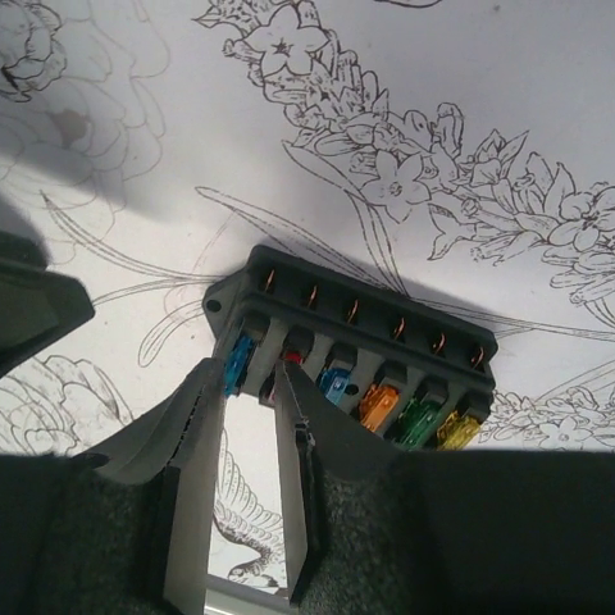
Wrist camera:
| the yellow fuse located at (x=459, y=429) L-R distance from jaws | 7 cm right |
| the green fuse located at (x=419, y=415) side relative to gripper (left/right) | right |
| the fuse box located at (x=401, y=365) along-axis offset from the gripper tips | 1 cm |
| the fuse box lateral offset from jaws | 5 cm right |
| the yellow fuse located at (x=459, y=429) depth value | 17 cm |
| the green fuse located at (x=419, y=415) depth (from camera) | 17 cm |
